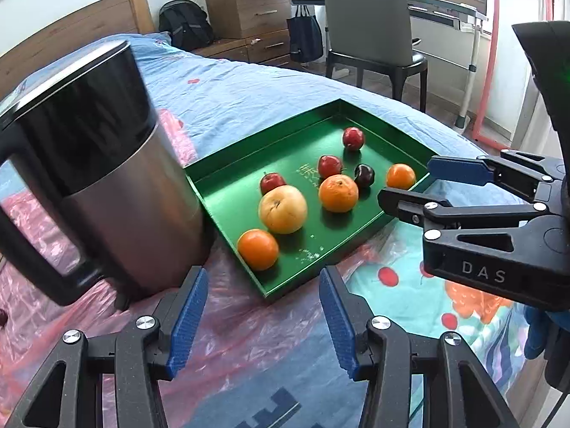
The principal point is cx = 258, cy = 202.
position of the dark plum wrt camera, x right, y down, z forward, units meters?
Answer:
(0.127, -0.036, 0.300)
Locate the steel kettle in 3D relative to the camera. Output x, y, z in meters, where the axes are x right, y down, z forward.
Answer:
(-0.117, -0.011, 0.162)
